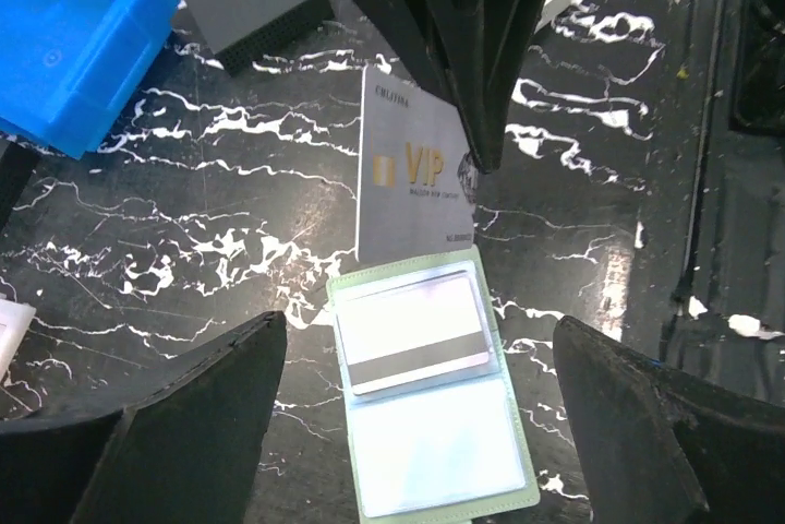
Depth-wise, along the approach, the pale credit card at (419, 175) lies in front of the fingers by 4.0 cm.
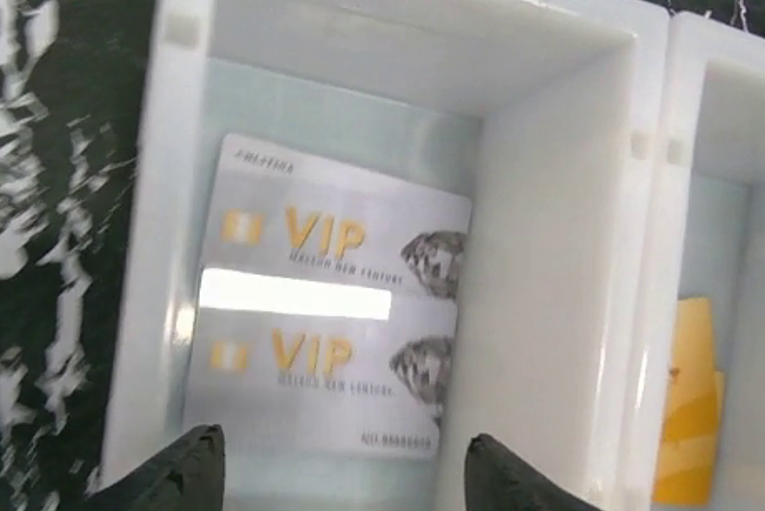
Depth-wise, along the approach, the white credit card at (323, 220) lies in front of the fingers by 9.6 cm.
